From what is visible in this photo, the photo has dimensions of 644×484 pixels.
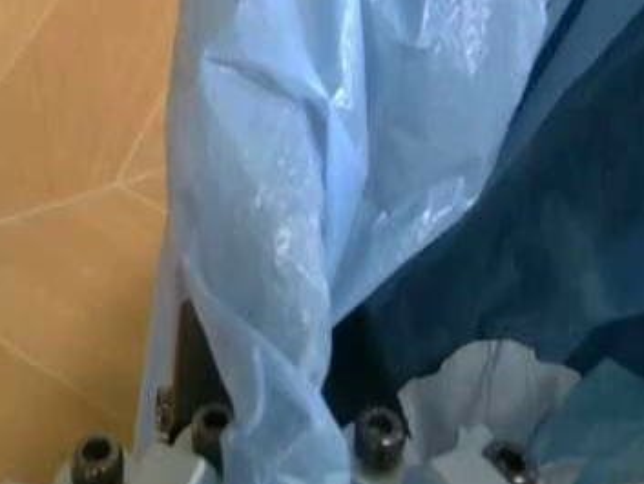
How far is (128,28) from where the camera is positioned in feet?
1.920

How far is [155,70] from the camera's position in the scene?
1.874ft

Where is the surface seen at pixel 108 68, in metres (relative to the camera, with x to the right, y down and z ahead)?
(-0.209, -0.128, 0.559)

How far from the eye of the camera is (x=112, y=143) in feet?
1.724

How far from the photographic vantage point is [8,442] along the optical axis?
40.1 centimetres

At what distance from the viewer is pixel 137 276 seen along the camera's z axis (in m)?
0.479

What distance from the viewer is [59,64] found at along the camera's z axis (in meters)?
0.546

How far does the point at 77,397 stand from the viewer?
0.427m

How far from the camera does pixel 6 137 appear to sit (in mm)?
500

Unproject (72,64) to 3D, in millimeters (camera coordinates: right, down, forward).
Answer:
(-243, -130, 550)

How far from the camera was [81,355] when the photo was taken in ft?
1.446
